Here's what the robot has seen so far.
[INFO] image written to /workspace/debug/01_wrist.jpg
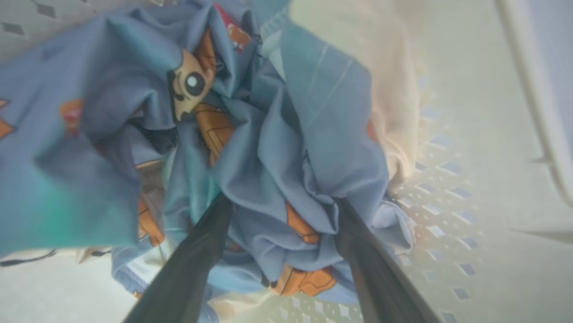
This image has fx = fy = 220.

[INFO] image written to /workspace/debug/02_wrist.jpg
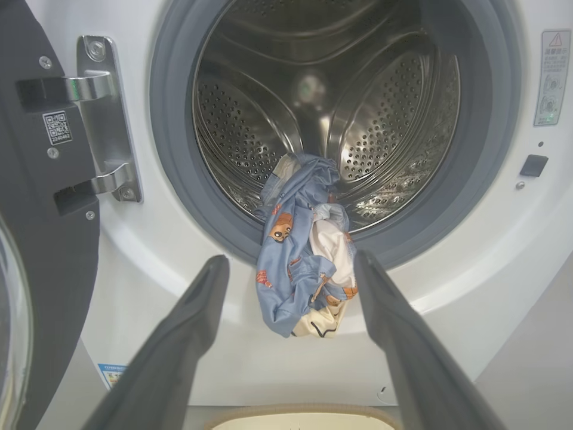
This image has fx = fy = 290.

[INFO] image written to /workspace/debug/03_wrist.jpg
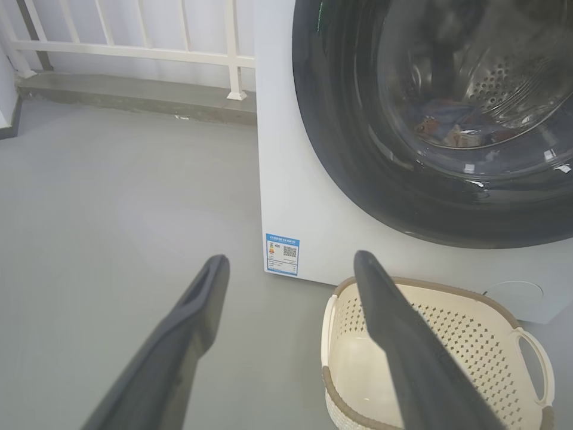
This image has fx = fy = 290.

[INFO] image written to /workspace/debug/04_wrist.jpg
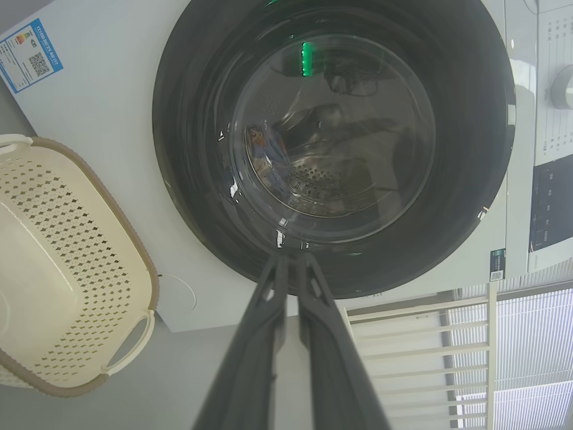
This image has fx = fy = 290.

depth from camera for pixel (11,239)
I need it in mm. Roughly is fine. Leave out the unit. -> 414
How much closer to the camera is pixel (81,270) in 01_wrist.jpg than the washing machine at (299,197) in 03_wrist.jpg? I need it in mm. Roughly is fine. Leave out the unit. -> 331
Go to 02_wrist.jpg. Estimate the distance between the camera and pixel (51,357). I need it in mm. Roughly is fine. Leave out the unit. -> 233
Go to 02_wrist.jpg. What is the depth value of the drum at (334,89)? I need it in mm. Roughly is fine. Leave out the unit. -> 525
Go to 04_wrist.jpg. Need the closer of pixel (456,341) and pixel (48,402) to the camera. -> pixel (48,402)
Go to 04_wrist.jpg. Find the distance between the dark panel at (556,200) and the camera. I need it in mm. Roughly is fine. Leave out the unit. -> 408
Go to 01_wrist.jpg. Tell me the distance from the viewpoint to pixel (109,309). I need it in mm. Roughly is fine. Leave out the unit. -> 145
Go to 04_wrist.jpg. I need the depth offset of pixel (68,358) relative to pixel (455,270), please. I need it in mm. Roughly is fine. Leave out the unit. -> -85
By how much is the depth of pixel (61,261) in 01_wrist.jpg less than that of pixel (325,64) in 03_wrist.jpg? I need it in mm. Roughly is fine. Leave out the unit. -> 184
